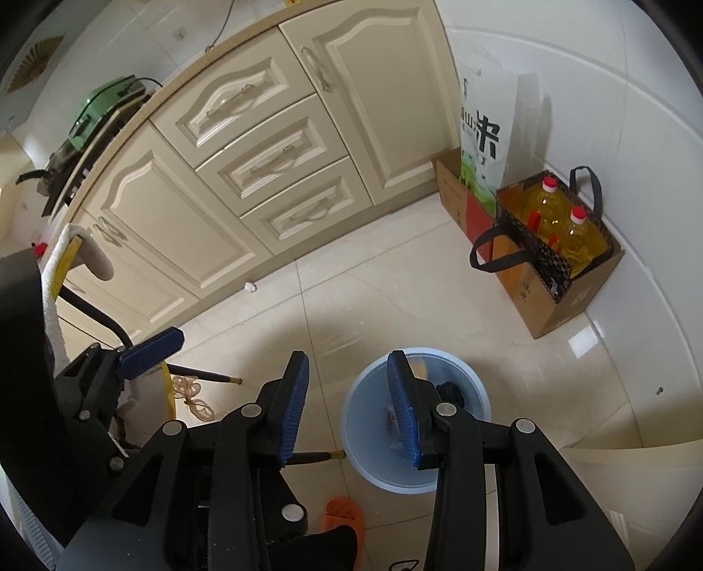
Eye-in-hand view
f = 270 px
Input: Check whether the camera can see an orange slipper. Yes or no?
Output: yes
Input: Point to any bin.
Output: (479, 397)
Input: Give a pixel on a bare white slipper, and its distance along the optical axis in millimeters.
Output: I can't find the bare white slipper in this picture.
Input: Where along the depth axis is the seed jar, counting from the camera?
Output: I don't see any seed jar in this image.
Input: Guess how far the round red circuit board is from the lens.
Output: I don't see a round red circuit board.
